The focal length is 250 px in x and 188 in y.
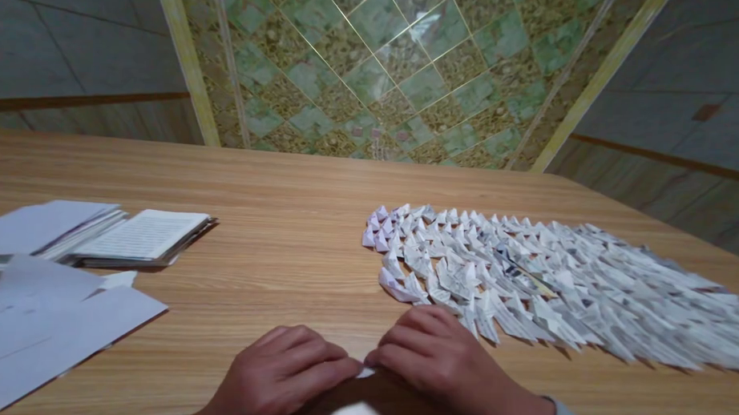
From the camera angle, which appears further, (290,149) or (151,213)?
(290,149)

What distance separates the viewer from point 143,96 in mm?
1604

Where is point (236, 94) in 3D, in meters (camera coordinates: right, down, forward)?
(-1.007, -1.127, 2.007)

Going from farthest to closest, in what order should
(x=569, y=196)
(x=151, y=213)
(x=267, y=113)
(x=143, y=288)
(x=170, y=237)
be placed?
(x=267, y=113)
(x=569, y=196)
(x=151, y=213)
(x=170, y=237)
(x=143, y=288)

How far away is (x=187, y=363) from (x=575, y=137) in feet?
9.843

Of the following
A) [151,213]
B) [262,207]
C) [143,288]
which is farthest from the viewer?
[262,207]

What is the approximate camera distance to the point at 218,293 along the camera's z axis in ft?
1.072

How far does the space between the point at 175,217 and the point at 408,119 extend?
2123 millimetres

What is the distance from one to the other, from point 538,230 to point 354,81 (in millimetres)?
2072

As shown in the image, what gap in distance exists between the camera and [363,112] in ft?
7.013

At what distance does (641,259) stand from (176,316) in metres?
0.797

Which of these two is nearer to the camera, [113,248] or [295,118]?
[113,248]

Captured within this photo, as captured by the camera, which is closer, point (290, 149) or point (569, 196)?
point (569, 196)

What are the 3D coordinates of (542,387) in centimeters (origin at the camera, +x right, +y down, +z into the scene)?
(18.6, 25.7, 25.1)

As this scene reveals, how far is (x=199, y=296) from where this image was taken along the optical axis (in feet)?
1.047

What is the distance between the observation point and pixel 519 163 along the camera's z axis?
2.484 meters

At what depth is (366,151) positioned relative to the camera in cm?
237.4

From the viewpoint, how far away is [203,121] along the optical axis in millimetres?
2186

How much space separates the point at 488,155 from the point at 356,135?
1240 mm

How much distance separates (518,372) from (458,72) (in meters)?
2.422

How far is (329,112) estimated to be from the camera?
82.87 inches

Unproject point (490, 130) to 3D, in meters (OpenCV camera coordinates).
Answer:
(1.053, -0.882, 2.280)

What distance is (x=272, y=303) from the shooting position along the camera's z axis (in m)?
0.321
